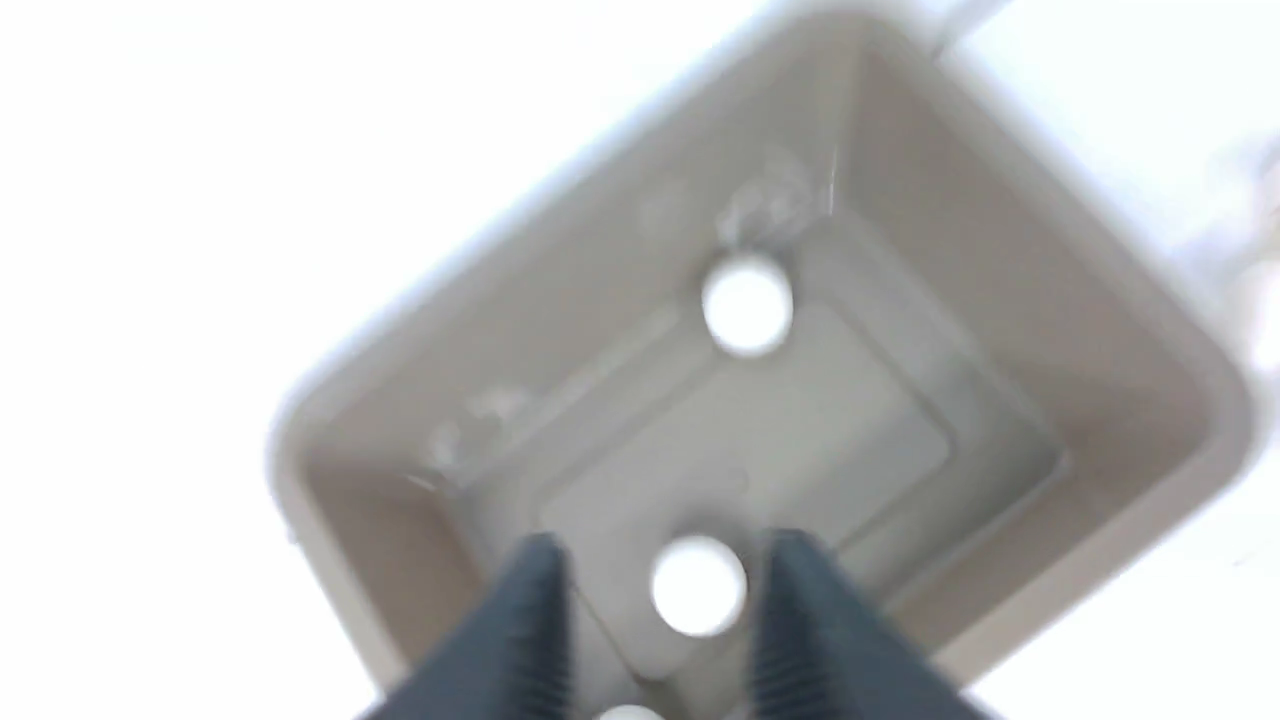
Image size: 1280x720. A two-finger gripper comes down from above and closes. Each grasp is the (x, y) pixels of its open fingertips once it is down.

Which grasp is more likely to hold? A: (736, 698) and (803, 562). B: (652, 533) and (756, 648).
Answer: B

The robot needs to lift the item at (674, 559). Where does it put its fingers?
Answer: [[666, 653], [737, 524]]

